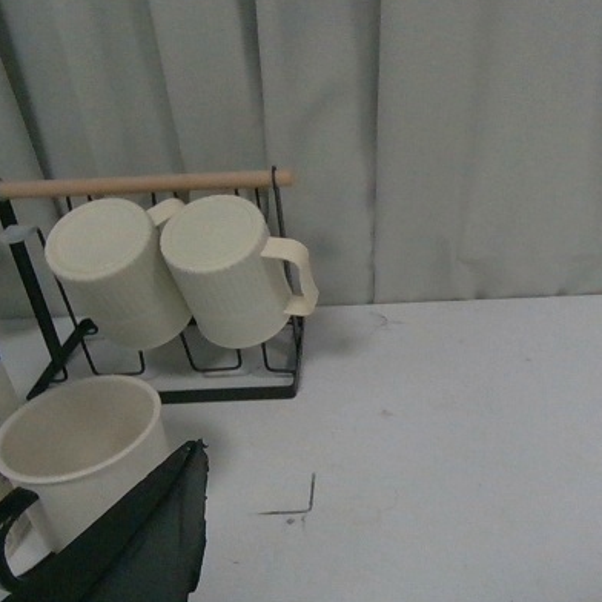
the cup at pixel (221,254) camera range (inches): 16.6
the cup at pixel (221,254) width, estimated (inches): 3.4
